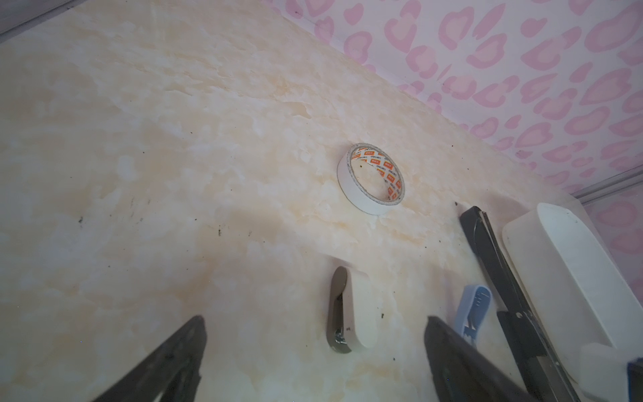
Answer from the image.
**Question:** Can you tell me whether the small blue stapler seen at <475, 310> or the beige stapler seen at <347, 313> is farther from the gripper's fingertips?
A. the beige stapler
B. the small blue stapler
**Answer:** B.

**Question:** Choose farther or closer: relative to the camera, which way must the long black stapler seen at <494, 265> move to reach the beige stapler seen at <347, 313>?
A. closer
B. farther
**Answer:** A.

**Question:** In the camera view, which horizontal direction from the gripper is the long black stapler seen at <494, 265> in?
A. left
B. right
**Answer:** B.

